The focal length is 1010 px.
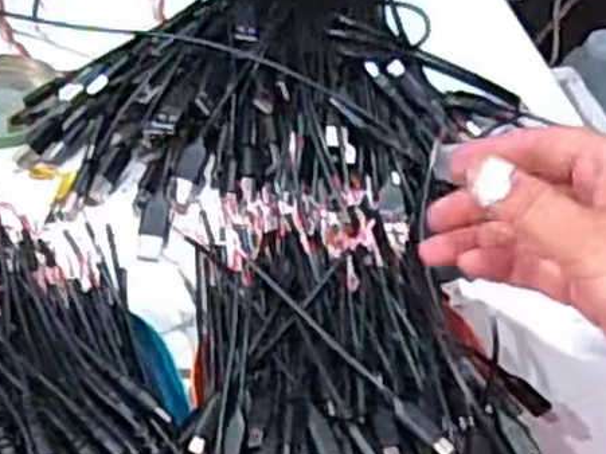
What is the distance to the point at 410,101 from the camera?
0.555 metres

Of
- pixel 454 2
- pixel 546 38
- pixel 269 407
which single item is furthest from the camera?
pixel 546 38

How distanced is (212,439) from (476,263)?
131 mm

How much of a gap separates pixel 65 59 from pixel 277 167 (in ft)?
0.511

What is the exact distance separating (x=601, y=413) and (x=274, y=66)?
0.786ft

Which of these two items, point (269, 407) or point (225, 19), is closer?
point (269, 407)

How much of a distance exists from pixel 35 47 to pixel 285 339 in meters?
0.273

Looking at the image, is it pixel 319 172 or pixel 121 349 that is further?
pixel 319 172

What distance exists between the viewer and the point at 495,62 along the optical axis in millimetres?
644

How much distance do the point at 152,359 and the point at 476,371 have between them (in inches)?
5.59

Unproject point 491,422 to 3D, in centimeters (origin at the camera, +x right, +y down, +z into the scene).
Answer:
(7.8, 8.2, 43.2)

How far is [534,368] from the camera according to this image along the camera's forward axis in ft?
1.664

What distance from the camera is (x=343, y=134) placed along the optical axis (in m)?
0.538

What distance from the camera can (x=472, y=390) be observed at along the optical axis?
0.440 m

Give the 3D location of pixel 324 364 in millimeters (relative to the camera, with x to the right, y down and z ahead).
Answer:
(8, 57, 422)

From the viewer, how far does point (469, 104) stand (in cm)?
60.0

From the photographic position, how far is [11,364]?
0.410 m

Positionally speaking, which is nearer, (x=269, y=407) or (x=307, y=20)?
(x=269, y=407)

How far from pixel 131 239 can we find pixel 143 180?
0.036 m

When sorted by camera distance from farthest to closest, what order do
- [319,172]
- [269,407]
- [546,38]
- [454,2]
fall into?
[546,38] > [454,2] > [319,172] > [269,407]

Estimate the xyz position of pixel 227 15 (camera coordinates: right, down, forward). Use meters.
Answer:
(-0.043, -0.120, 0.577)

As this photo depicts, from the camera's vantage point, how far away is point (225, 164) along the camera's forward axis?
0.544 m

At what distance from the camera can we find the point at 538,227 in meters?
0.392
